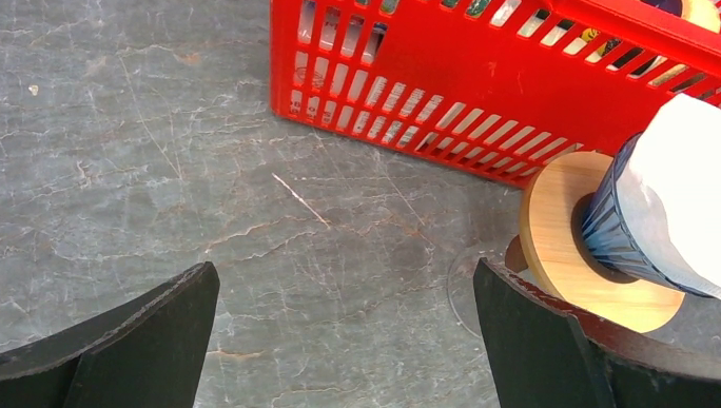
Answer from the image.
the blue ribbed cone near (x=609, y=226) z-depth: 24 cm.
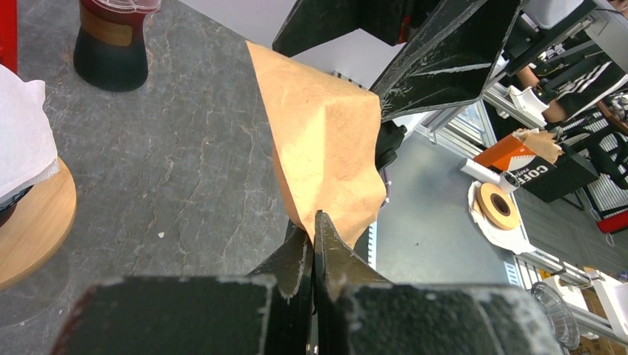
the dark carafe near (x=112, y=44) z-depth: 39 cm.
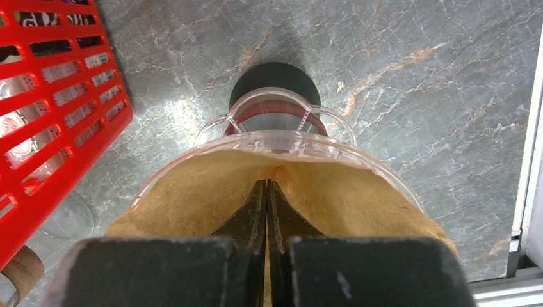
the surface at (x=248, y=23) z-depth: 25 cm.
